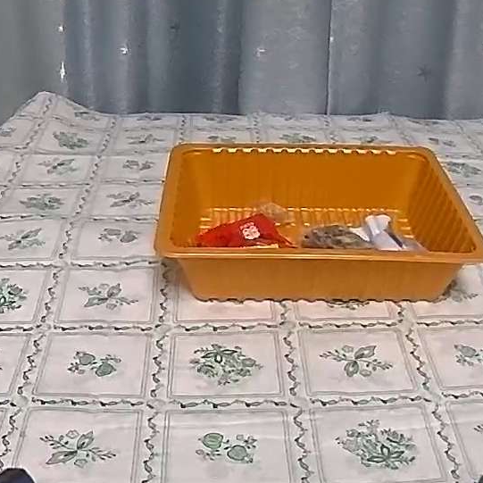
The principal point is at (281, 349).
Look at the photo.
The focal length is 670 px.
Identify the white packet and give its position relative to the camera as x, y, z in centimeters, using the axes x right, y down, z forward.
12.4, -7.4, 62.0
